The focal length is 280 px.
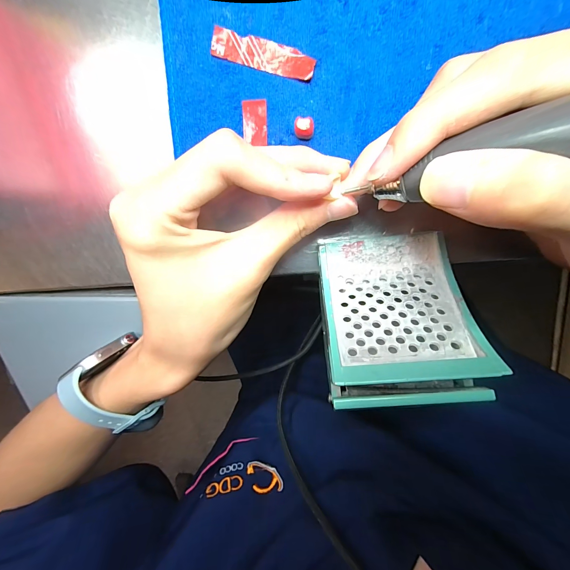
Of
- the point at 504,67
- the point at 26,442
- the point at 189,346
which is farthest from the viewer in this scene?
the point at 26,442

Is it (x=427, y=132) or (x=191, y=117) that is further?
(x=191, y=117)

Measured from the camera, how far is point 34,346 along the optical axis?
0.284 m

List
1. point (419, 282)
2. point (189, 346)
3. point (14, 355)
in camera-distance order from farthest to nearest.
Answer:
1. point (14, 355)
2. point (419, 282)
3. point (189, 346)

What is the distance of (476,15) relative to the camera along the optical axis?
14.6 cm

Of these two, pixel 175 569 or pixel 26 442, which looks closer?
pixel 175 569

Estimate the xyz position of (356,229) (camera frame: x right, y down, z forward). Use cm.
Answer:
(4.6, -3.5, 18.0)

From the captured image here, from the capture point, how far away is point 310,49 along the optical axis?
15.5 centimetres

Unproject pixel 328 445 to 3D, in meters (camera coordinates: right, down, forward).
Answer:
(0.035, 0.128, 0.225)

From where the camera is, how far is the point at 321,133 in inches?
6.52

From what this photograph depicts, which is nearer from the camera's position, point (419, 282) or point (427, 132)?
point (427, 132)

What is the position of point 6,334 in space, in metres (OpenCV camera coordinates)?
(-0.249, 0.045, 0.253)

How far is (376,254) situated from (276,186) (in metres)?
0.087

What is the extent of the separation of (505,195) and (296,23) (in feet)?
0.494

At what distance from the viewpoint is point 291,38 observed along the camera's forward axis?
15.5 centimetres

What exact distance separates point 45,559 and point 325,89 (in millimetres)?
348

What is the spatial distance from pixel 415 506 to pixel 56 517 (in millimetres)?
253

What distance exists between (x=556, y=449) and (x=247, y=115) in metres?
0.247

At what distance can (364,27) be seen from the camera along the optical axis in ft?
0.495

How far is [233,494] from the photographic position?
212mm

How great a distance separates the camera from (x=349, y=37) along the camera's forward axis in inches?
6.01

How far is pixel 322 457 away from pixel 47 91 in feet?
1.204

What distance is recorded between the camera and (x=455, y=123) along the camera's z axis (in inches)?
3.42
